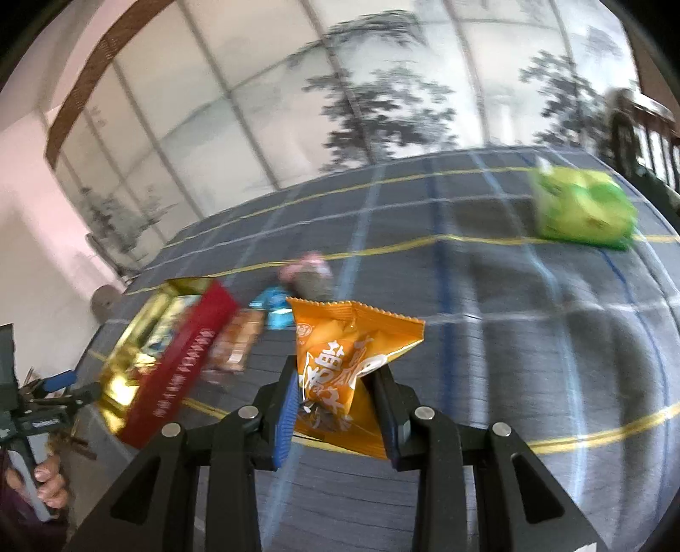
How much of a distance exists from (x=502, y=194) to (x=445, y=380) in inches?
11.56

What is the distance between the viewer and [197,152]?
1026 millimetres

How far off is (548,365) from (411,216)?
0.842 ft

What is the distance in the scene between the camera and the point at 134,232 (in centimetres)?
148.3

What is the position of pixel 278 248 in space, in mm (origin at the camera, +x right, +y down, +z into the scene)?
(-90, -71, 403)

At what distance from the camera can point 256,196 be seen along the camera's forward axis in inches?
47.61

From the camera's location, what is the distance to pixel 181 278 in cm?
35.6

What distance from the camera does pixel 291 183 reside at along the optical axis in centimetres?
114.0

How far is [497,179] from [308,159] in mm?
880

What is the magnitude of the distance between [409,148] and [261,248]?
31.36 inches

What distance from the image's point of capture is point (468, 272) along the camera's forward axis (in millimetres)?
228

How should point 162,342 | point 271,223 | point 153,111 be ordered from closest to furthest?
point 162,342
point 271,223
point 153,111

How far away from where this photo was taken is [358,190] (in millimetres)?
457

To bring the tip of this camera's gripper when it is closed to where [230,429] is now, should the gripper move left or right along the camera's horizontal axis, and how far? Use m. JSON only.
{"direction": "left", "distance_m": 0.033}

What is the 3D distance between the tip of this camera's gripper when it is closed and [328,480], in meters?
0.09

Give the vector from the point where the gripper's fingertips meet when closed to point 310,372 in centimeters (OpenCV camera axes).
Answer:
(-1.2, -0.4, -2.5)

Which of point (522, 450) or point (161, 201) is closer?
point (522, 450)

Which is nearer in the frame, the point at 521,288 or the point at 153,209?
the point at 521,288

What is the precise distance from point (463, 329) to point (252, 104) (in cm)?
115.9

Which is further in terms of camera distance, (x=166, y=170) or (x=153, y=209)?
(x=153, y=209)

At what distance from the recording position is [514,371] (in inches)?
5.88

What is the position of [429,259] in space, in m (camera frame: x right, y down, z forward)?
(0.098, -0.036, 0.263)

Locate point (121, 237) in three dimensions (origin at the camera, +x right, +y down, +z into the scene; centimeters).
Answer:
(-170.3, -45.0, 152.5)

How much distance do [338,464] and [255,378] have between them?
0.12 metres

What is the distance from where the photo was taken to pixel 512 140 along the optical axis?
758 millimetres

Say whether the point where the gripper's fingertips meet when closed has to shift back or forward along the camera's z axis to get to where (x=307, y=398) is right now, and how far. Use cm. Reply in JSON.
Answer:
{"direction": "back", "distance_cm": 2.7}

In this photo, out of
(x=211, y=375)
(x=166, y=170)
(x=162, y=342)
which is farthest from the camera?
(x=166, y=170)
